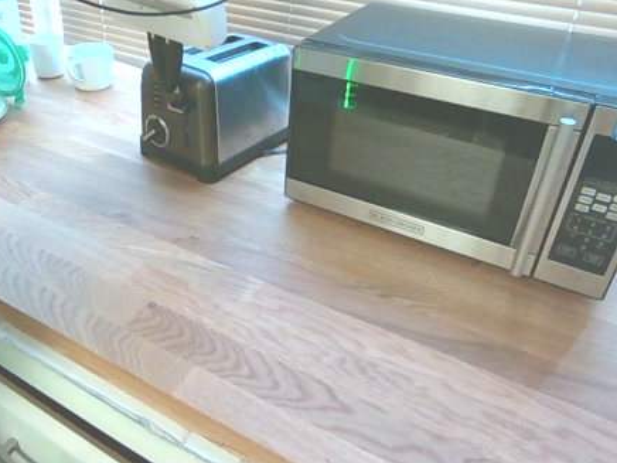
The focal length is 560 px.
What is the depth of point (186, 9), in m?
0.718
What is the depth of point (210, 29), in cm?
70.4
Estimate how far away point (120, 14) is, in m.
0.804
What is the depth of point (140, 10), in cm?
77.2
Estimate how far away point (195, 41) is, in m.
0.735
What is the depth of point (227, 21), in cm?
72.6
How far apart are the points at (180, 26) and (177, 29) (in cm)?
0.8
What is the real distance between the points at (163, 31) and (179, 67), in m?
0.065
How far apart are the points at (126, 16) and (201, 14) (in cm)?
15.5
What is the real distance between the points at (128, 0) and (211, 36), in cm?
15.0
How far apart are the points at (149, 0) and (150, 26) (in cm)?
3.6
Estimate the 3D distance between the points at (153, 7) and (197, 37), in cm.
7.9
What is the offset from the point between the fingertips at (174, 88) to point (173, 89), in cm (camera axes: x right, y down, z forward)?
-0.1, 0.4, -1.4
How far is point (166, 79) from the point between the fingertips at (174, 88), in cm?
2.2
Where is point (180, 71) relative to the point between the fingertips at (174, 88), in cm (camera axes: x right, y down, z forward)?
1.1, -2.1, -2.4
